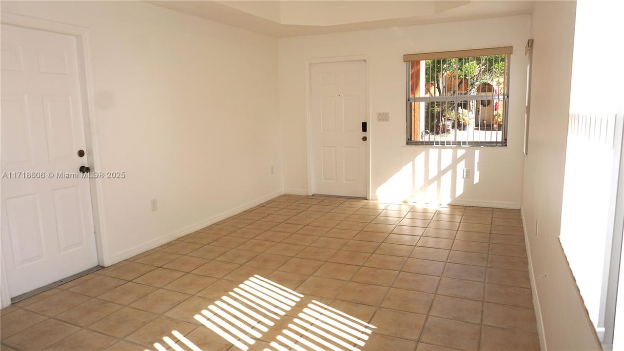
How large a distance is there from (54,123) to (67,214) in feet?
2.48

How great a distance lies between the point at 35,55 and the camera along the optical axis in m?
3.16

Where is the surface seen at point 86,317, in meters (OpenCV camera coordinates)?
(-1.53, 0.97, 2.82)

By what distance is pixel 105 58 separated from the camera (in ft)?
12.0

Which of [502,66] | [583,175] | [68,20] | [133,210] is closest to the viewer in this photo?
[583,175]

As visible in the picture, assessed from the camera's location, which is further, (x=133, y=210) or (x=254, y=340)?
(x=133, y=210)

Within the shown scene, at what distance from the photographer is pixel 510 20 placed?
507cm

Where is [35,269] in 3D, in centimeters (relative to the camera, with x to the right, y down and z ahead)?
(-217, 74, 325)

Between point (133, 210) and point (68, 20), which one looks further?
point (133, 210)

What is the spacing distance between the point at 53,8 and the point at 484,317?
3.86m

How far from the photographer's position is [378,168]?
19.7 ft

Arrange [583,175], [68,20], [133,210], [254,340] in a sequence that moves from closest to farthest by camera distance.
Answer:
[583,175], [254,340], [68,20], [133,210]

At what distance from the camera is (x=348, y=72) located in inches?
239

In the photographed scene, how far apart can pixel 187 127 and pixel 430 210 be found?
3.25m

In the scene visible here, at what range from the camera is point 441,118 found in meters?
5.59

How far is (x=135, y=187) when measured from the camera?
4.03 metres

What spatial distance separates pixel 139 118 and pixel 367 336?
2958 millimetres

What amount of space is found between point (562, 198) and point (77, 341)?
2.78 meters

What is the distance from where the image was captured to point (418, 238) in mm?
4316

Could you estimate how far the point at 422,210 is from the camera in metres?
5.50

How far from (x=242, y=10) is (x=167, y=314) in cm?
328

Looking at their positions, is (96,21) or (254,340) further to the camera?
(96,21)

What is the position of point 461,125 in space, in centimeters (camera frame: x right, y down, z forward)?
(198, -67, 550)
